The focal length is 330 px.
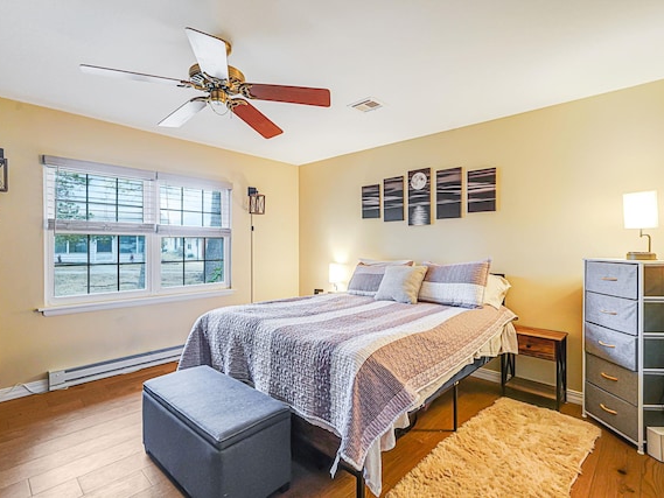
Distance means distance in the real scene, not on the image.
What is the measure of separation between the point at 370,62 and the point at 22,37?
6.94 ft

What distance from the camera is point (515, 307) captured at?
3200mm

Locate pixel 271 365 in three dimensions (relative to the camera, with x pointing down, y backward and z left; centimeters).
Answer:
(69, -197, 36)

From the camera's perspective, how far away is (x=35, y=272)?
2.84m

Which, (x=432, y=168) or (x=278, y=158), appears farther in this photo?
(x=278, y=158)

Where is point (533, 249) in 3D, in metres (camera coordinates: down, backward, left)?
(0.00, -3.11, -1.82)

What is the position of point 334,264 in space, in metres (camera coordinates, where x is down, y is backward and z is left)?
(0.20, -4.52, -0.02)

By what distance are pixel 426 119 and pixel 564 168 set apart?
1261mm

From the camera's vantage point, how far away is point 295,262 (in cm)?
509

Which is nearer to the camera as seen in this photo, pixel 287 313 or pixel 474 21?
pixel 474 21

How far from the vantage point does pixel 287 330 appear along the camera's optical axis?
202 cm

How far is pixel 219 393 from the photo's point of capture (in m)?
1.85

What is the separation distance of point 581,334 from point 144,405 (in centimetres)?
337

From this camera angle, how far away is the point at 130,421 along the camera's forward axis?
7.92ft

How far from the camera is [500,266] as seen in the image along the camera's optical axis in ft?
10.8

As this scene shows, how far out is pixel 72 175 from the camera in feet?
10.1

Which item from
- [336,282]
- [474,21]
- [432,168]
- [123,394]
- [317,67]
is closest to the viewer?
[474,21]

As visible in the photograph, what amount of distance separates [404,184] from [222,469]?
329 cm

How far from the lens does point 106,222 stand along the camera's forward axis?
324 centimetres

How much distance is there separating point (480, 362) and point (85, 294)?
3.60 meters

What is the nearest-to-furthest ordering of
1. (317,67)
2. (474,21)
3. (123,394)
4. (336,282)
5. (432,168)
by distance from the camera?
(474,21) < (317,67) < (123,394) < (432,168) < (336,282)

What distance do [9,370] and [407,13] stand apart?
3964 mm

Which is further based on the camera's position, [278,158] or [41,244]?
[278,158]
